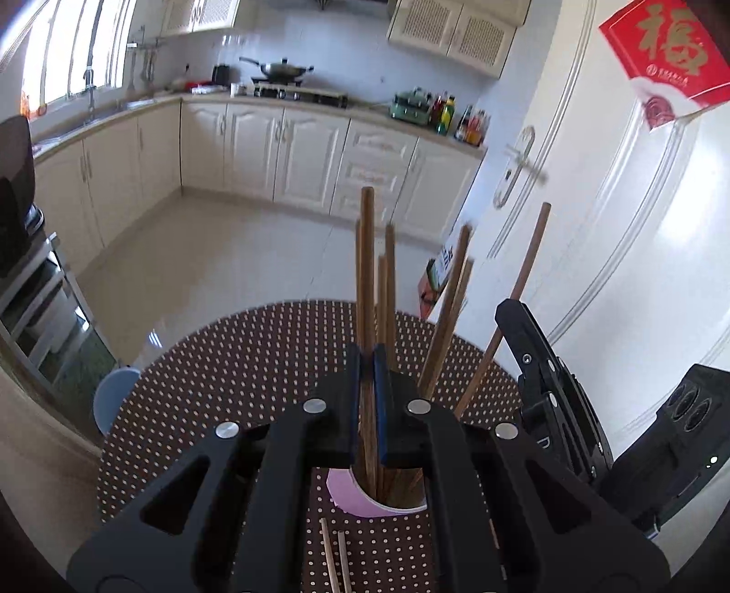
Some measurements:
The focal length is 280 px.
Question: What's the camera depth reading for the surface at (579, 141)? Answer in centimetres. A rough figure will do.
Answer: 40 centimetres.

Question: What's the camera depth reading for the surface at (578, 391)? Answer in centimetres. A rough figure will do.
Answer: 13 centimetres.

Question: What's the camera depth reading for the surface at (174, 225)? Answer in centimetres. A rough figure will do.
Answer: 147 centimetres.

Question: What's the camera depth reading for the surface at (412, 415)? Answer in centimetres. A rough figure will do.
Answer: 8 centimetres.

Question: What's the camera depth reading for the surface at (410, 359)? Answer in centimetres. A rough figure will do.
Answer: 36 centimetres.

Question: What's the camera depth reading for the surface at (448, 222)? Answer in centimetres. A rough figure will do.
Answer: 177 centimetres.

